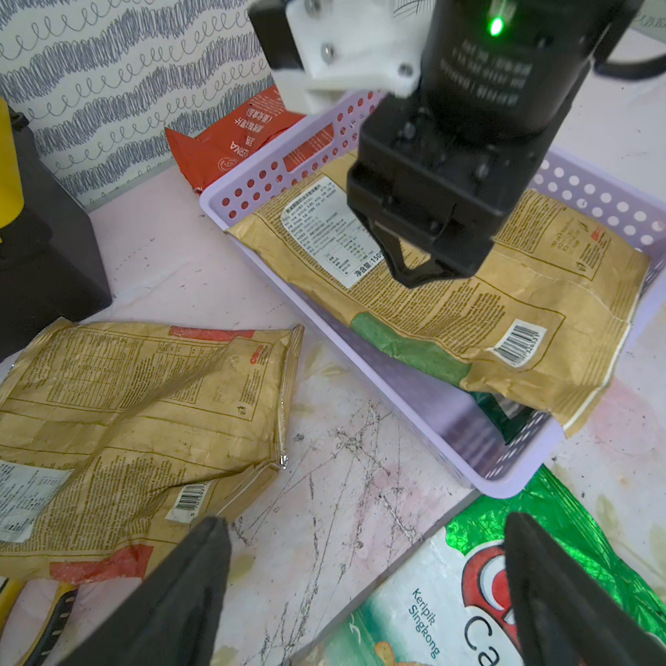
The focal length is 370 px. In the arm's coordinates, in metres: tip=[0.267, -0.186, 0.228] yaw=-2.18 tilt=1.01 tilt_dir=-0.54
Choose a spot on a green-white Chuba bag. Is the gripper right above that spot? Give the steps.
Green-white Chuba bag: at (474, 606)
Going straight down, the gripper lands at: (403, 553)
Error right in the image: about 0.047 m
Error up in the image: about -0.031 m
Image right, in the arm's axes = (cos(yaw), sin(yaw)) = (cos(-2.18), sin(-2.18)) = (-0.572, -0.820)
Image up, in the arm's axes = (-sin(yaw), cos(yaw)) = (0.820, -0.572)
Move = error right * image right + error up * image up = 0.047 * (-0.572, -0.820) + (-0.031) * (0.820, -0.572) = (-0.052, -0.021) m
Target = tip + move = (0.267, -0.186) + (-0.052, -0.021) = (0.215, -0.207) m
Length of the move = sqrt((-0.052)^2 + (-0.021)^2) = 0.056 m
Lined up (within 0.02 m)? 0.056 >= 0.02, so no
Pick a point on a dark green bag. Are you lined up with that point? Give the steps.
Dark green bag: at (496, 412)
Going straight down, the gripper lands at: (403, 553)
Error right in the image: about 0.083 m
Error up in the image: about 0.094 m
Image right, in the arm's axes = (cos(yaw), sin(yaw)) = (cos(-2.18), sin(-2.18)) = (-0.572, -0.820)
Image up, in the arm's axes = (-sin(yaw), cos(yaw)) = (0.820, -0.572)
Move = error right * image right + error up * image up = 0.083 * (-0.572, -0.820) + 0.094 * (0.820, -0.572) = (0.030, -0.122) m
Target = tip + move = (0.267, -0.186) + (0.030, -0.122) = (0.297, -0.308) m
Length of the move = sqrt(0.030^2 + (-0.122)^2) = 0.126 m
Lined up (within 0.02 m)? 0.126 >= 0.02, so no
